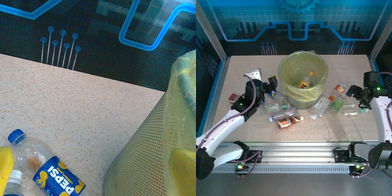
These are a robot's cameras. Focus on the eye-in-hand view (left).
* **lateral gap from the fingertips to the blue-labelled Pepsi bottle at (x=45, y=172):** 75 millimetres to the left
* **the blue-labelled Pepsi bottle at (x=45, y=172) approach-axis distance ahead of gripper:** 112 millimetres
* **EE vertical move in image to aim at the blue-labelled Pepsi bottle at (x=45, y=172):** down
